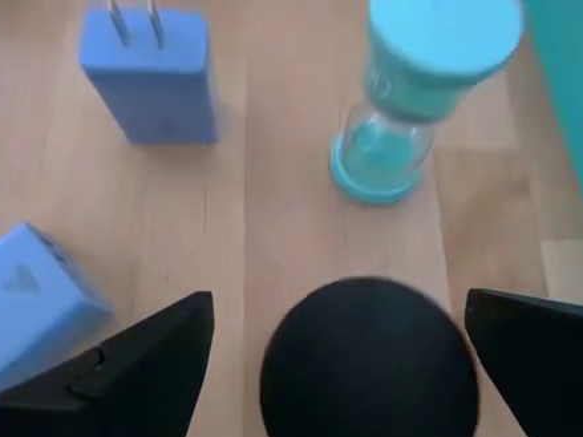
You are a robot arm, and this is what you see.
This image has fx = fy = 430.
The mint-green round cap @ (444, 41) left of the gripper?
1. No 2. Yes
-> 1
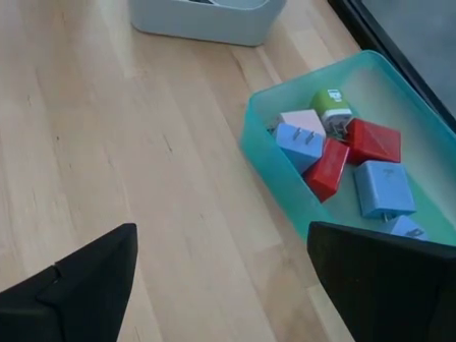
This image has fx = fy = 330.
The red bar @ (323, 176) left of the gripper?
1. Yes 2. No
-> 2
